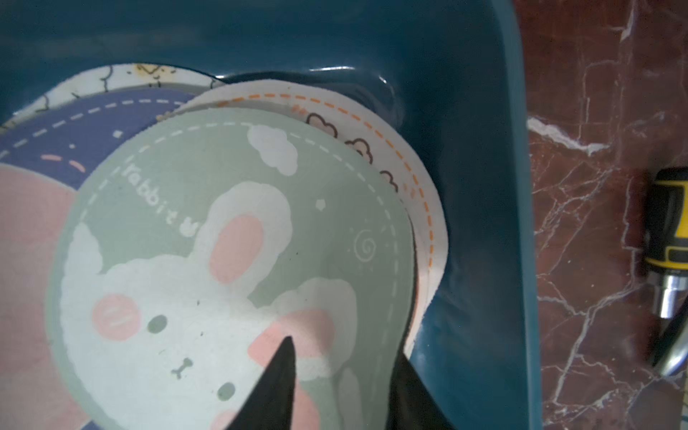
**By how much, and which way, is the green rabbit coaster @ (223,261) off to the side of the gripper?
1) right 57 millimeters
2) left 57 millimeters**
2) left 57 millimeters

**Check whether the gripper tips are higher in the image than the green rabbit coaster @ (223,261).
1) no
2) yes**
1) no

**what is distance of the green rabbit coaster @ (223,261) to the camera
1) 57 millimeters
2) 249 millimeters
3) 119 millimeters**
3) 119 millimeters

